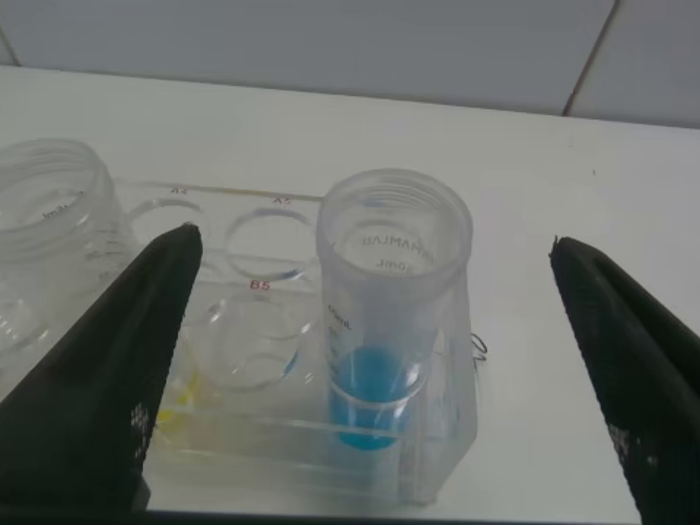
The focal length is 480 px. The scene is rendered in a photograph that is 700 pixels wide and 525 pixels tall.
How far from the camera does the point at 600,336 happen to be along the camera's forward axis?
0.099 m

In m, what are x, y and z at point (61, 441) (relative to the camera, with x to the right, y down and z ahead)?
(-0.040, 0.025, 0.064)

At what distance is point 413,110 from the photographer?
0.331m

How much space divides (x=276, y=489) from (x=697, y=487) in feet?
0.453

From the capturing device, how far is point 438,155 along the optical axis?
301 millimetres

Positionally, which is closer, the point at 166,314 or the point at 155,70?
the point at 166,314

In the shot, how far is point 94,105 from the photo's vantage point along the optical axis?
31.9 cm

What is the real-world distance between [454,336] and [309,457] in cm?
8.5

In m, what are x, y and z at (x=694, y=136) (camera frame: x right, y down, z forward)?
(0.236, -0.086, 0.328)

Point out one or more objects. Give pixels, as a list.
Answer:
- blue test tube [394,314]
- clear rack [255,438]

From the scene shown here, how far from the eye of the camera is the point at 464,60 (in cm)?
31.2

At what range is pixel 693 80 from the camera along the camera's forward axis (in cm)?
30.9

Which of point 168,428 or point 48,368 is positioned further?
point 168,428

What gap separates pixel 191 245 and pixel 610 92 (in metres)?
0.317

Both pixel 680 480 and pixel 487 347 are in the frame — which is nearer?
pixel 680 480

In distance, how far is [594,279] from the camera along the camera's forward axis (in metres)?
0.102

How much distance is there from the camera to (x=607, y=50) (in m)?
0.299

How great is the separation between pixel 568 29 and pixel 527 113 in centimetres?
5.8
